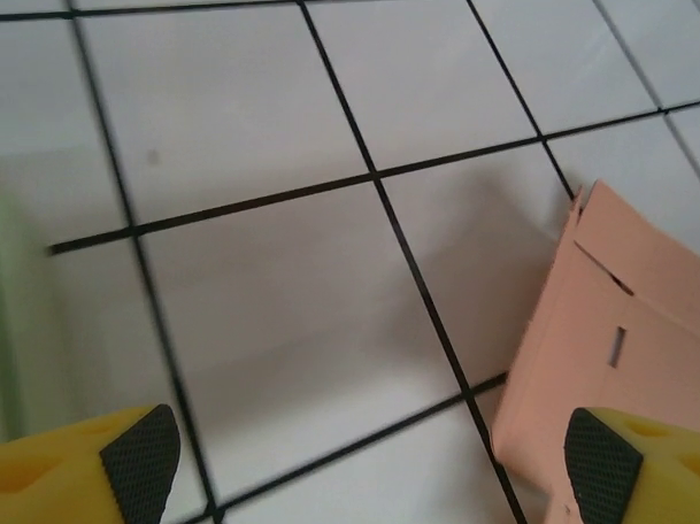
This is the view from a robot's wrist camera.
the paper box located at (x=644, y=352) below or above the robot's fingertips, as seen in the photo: above
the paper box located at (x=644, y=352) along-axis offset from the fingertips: 10.3 cm
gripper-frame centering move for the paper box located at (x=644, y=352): right: 12.9 cm, down: 6.0 cm
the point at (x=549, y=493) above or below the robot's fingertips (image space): below
